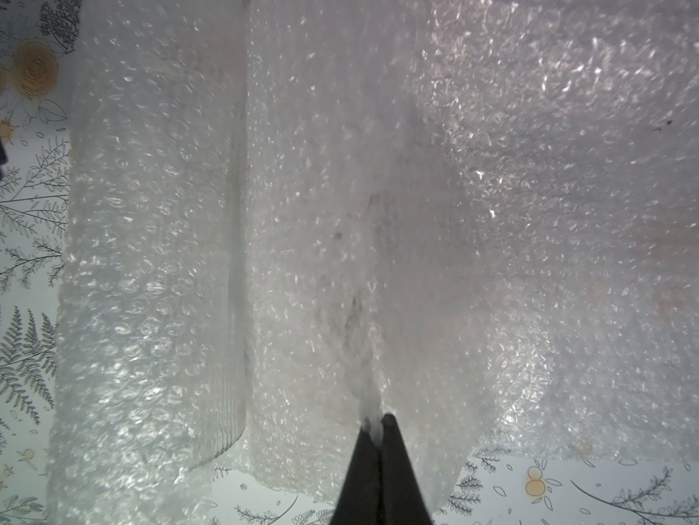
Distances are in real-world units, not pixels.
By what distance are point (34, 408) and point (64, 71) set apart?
0.829ft

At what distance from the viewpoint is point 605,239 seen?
6.71 inches

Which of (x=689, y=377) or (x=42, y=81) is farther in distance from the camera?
(x=42, y=81)

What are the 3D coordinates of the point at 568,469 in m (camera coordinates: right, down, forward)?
(0.151, 0.133, 0.188)

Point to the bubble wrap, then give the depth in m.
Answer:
[543, 204], 0.174 m

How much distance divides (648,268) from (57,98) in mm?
442

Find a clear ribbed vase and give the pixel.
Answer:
(224, 346)

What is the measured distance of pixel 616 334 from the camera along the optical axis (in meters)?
0.176

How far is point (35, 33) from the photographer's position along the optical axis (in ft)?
0.834

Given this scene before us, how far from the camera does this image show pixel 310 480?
0.216 m

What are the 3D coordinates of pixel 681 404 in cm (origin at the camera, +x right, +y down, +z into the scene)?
(21.8, 8.7, 17.2)

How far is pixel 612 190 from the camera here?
16.7 centimetres

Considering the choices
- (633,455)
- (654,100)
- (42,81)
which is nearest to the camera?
(654,100)

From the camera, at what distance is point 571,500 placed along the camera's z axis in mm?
189

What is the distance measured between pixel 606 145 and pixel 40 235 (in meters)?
0.416

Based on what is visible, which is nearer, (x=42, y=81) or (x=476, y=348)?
(x=476, y=348)

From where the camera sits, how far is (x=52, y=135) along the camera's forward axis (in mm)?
254

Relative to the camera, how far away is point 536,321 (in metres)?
0.184

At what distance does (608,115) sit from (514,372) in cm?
16.0
